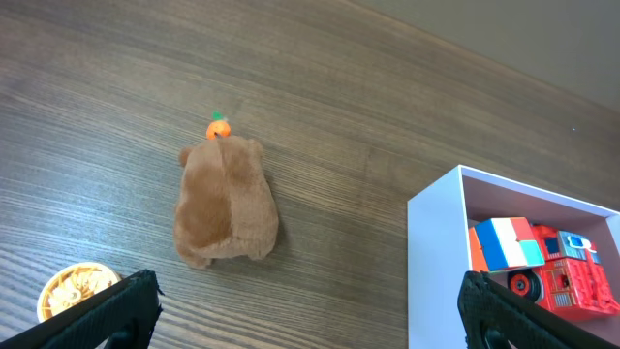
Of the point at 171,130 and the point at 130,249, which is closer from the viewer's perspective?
the point at 130,249

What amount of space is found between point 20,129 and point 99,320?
1.044 feet

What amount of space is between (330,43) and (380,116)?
0.138 m

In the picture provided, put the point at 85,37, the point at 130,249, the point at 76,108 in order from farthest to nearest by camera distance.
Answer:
the point at 85,37
the point at 76,108
the point at 130,249

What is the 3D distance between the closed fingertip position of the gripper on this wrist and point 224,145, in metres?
0.170

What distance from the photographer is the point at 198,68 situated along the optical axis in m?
0.373

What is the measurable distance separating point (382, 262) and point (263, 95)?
0.767ft

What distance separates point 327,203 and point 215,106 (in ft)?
0.546

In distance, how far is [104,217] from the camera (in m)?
0.271

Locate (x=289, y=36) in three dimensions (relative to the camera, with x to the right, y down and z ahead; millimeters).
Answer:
(-31, -195, 441)

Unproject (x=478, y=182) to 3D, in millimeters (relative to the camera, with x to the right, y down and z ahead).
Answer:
(160, 7, 299)

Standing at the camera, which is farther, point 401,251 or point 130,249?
point 401,251

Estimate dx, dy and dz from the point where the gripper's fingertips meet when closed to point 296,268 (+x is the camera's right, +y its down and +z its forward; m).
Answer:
(-0.012, 0.053, 0.200)

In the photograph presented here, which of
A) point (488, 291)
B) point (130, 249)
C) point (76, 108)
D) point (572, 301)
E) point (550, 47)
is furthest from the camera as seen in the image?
point (550, 47)

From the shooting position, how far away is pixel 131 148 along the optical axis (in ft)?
1.002

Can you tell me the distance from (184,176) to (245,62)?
0.218 metres

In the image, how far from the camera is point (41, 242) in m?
0.250

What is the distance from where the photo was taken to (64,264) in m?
0.247

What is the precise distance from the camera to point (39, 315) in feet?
0.698

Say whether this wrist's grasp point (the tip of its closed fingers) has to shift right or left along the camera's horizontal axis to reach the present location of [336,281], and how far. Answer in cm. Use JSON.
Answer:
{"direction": "right", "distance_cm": 2.5}

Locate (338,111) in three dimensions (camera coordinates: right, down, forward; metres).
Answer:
(0.035, -0.080, 0.400)

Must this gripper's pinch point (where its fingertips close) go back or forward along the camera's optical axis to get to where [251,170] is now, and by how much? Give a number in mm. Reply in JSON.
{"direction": "forward", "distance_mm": 141}

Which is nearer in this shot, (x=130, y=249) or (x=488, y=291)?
(x=488, y=291)

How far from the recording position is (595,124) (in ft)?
1.786

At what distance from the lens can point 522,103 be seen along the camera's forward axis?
1.689 feet

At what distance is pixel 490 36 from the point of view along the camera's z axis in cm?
51.9

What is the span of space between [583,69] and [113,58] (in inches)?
28.04
